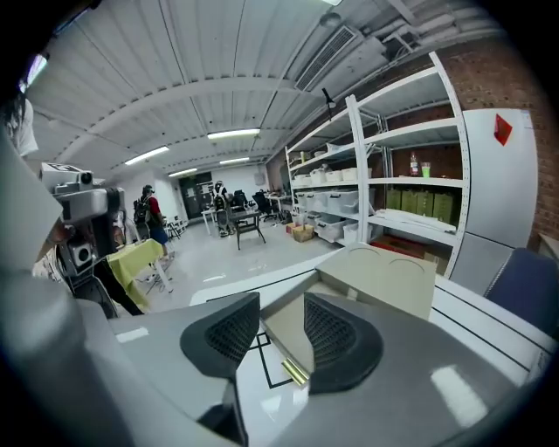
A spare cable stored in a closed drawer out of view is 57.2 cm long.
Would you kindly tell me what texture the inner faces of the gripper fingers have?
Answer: They have a dark, ridged, grid-like texture.
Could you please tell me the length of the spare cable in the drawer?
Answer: The spare cable is stated to be 57.2 cm long.
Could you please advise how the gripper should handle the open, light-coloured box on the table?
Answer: It would be best to grip one of its thin side walls gently and lift it slowly, keeping it level.
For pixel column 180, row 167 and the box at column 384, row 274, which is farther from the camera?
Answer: pixel column 180, row 167
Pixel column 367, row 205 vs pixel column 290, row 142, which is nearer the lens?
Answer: pixel column 367, row 205
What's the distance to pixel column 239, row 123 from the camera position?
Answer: 2.80 m
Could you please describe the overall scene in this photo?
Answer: This is a wide-angle view of a bright indoor workspace, with dark gripper fingers in the foreground above a white tabletop. Tall white shelving holding various containers stands on the right, near a brick wall. Tables, chairs and equipment fill the rest of the room under a white ceiling with strip lights.
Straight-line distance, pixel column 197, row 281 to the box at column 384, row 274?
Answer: 2.11 m
